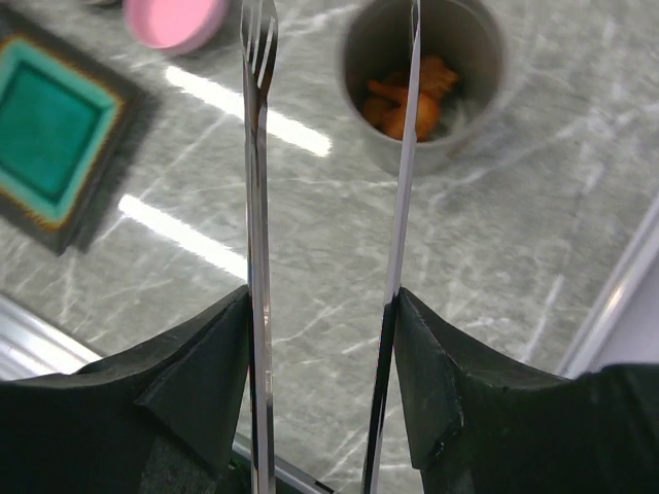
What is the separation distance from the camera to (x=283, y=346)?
43.3 centimetres

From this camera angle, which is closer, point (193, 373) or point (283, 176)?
point (193, 373)

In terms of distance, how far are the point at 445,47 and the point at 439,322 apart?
0.28 m

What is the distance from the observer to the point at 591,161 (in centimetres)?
37.9

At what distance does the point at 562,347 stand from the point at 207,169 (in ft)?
1.33

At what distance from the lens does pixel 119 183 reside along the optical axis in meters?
0.45

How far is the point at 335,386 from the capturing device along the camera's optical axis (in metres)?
0.43

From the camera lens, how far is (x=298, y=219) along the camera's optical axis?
42.3 cm

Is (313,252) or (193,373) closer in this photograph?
(193,373)

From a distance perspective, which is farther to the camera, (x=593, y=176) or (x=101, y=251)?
(x=101, y=251)

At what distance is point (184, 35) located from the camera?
0.42 m

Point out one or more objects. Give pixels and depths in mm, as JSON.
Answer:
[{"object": "grey cup", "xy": [422, 82], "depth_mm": 344}]

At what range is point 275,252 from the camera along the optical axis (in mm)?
429

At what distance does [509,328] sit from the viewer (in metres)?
0.40

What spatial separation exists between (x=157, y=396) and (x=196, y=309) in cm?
39.9

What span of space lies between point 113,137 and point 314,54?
23.0 centimetres

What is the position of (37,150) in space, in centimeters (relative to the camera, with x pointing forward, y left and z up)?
(45.4, 33.9, 10.7)

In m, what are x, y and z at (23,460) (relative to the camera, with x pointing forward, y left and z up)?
(0.045, 0.035, -0.024)
